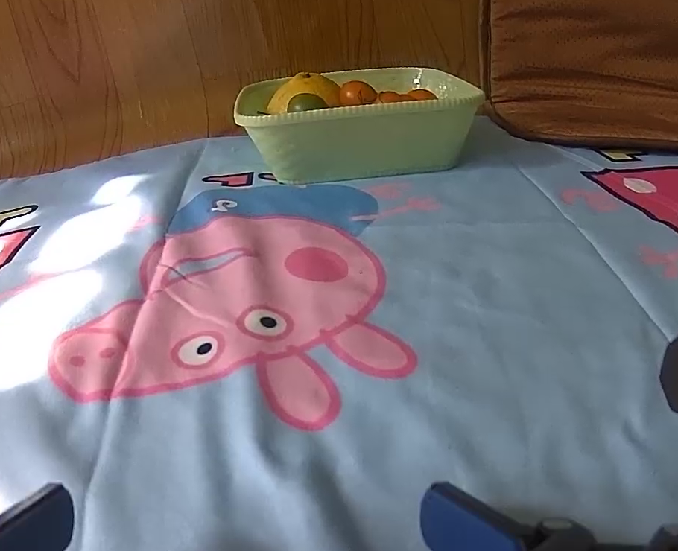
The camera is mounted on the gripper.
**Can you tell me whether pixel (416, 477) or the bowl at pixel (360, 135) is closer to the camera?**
pixel (416, 477)

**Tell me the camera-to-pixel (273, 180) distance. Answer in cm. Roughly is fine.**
39cm

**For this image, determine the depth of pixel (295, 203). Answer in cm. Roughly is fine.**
35cm

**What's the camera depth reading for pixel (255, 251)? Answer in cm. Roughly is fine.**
30cm

